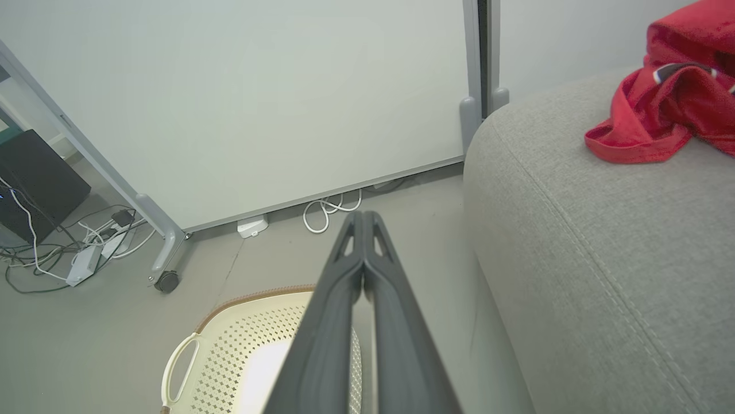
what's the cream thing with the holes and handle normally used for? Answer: holding or carrying laundry or other items
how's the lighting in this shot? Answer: It's evenly and brightly lit, with no harsh shadows.
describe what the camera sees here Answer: A gripper points down over a grey floor with a cream basket below it, a grey upholstered seat with red fabric on the right, and white panels on a wheeled frame behind, with cables on the left.
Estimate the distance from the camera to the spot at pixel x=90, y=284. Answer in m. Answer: 0.962 m
